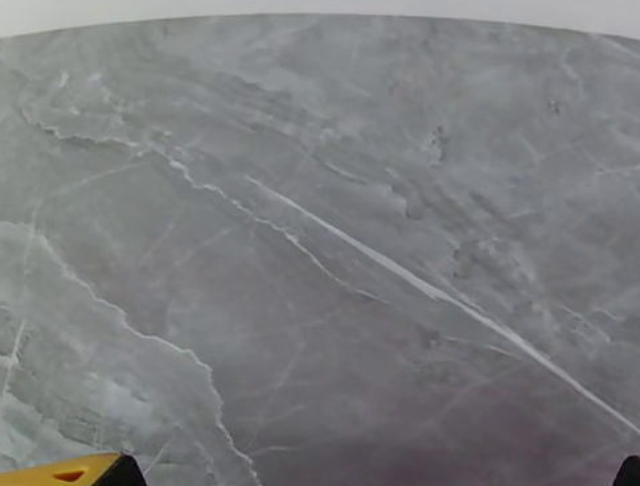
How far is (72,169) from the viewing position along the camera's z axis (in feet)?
1.014

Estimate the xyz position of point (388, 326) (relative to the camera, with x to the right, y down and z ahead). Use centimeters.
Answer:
(2.7, 3.4, 22.5)

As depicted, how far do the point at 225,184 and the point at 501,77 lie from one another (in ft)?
0.646

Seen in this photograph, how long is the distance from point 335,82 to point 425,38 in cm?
8.9

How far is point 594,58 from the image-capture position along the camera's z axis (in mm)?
366

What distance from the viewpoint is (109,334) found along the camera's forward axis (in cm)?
22.9

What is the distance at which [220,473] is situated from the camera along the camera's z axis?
18.6 cm

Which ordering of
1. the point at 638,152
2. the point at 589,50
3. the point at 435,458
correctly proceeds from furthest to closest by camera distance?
1. the point at 589,50
2. the point at 638,152
3. the point at 435,458

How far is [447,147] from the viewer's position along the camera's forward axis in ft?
0.983

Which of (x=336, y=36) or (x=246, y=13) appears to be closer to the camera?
(x=336, y=36)

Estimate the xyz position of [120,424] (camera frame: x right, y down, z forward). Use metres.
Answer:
(-0.079, 0.071, 0.200)

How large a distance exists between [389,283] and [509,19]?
28.1 centimetres

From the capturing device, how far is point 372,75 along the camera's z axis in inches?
13.92

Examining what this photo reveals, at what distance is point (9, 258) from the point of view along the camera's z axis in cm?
26.2

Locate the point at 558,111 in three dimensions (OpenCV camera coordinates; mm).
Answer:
(147, -82, 320)

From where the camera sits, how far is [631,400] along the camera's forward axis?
0.190 meters

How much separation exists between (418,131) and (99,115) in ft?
0.684

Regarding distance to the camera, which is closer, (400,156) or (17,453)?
(17,453)

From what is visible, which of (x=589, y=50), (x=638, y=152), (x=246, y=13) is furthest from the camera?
(x=246, y=13)

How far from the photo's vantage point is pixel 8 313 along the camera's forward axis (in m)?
0.238

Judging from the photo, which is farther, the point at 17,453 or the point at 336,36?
the point at 336,36

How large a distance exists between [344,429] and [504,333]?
0.077m

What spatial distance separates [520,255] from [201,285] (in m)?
0.144
